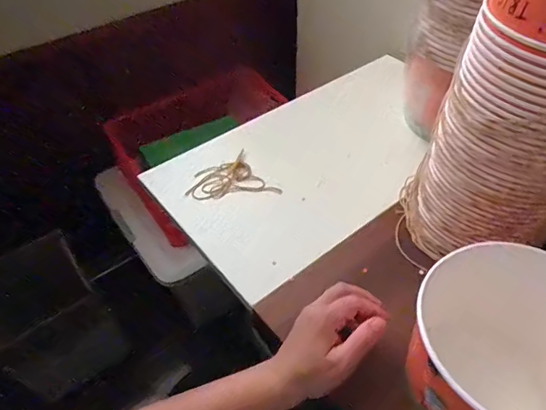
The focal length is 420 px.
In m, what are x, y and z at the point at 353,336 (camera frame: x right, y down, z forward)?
(0.076, 0.123, 0.394)

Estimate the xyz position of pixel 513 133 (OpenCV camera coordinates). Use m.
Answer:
(0.225, -0.067, 0.393)

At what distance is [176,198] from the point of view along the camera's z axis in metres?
0.62

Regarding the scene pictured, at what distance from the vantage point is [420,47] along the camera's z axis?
2.017 ft

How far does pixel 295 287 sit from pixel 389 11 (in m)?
1.05

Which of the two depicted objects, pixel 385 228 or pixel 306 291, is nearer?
pixel 306 291

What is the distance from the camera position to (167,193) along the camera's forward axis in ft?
2.04

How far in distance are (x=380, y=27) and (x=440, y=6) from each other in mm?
792

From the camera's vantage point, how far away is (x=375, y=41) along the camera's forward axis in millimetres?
1315

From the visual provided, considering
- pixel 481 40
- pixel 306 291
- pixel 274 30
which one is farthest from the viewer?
pixel 274 30

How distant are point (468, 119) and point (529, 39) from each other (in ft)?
0.30

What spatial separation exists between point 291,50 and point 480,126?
0.95 meters

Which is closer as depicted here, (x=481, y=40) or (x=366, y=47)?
(x=481, y=40)

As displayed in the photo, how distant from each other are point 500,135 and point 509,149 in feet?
0.05

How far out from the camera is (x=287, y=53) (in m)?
1.27

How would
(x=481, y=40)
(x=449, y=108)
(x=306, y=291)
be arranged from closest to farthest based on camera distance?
(x=481, y=40) → (x=449, y=108) → (x=306, y=291)

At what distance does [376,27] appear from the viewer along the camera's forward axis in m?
1.29

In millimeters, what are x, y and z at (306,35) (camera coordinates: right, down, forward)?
(100, -505, 1251)

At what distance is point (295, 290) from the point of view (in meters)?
0.50

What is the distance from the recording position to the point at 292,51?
1.28 metres

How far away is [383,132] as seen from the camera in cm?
68.7

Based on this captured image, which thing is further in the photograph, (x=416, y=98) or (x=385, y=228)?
(x=416, y=98)

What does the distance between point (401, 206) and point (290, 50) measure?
834mm
